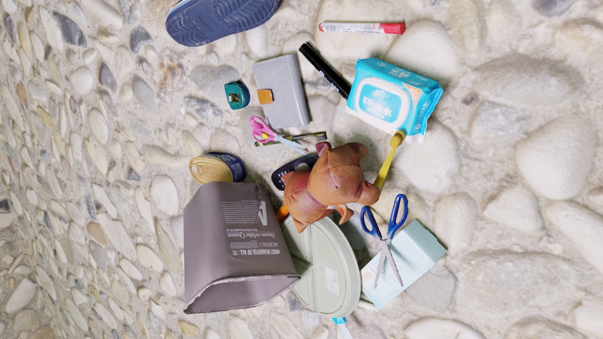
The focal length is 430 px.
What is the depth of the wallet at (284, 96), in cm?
80.1
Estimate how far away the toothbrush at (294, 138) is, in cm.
84.4
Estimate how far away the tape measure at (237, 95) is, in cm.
88.1
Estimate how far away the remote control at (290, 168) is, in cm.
84.3
